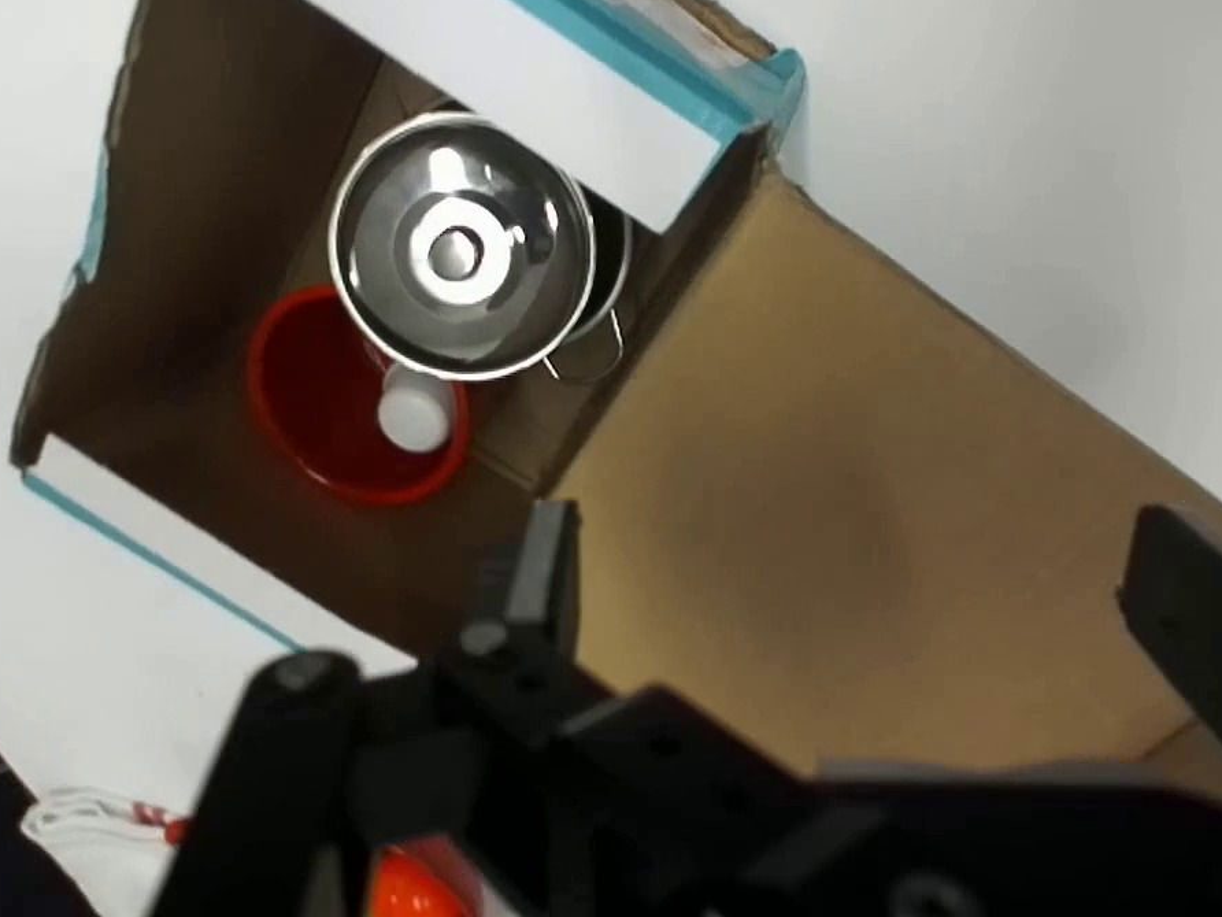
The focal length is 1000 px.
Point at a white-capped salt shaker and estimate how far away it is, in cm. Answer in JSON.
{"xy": [415, 413], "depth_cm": 39.7}
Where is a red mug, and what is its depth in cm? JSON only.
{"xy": [296, 384], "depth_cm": 40.7}
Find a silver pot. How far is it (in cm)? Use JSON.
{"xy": [611, 265], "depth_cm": 37.5}
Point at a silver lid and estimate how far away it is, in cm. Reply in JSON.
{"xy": [454, 251], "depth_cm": 35.9}
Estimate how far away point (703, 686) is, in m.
0.28
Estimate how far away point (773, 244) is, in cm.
22.9
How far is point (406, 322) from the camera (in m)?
0.37
